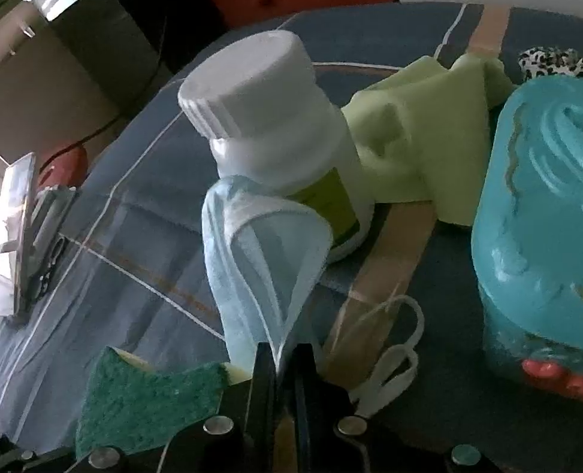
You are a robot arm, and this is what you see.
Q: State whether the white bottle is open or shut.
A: The white bottle is shut with its cap on.
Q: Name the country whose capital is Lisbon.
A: Portugal
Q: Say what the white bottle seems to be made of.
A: Plastic
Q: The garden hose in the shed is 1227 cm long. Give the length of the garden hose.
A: 1227 cm
Q: Estimate depth: the bottle near (x=272, y=121). Use centimetres. Number only.
A: 11.8
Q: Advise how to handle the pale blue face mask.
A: Grip it lightly and avoid pulling hard on its ear loops.
